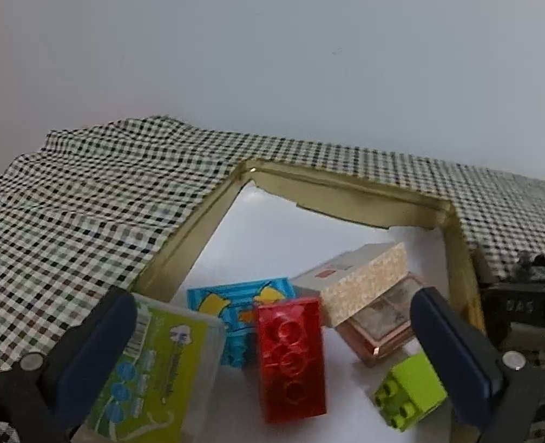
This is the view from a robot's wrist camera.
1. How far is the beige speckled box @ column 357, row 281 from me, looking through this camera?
approx. 17.7 centimetres
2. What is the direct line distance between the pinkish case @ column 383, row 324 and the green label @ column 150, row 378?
approx. 12.6 centimetres
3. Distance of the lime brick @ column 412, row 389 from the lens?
approx. 12.8 centimetres
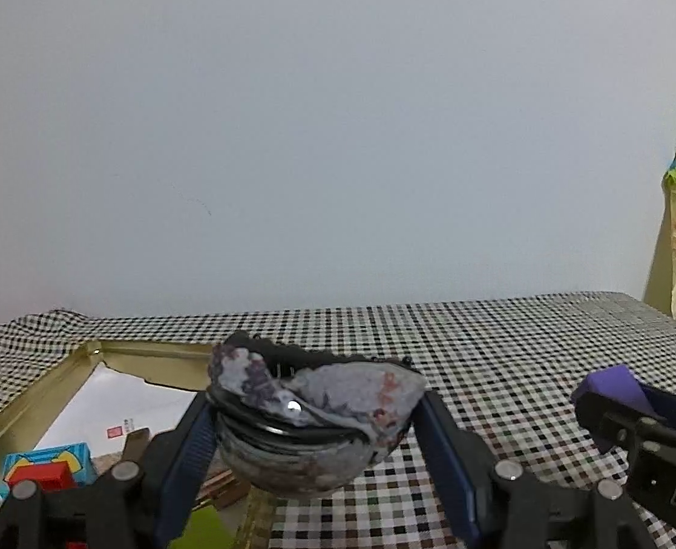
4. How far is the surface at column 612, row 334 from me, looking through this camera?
approx. 36.4 centimetres
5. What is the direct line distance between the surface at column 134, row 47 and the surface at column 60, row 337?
approx. 38.1 centimetres
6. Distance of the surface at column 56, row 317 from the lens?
approx. 40.3 centimetres
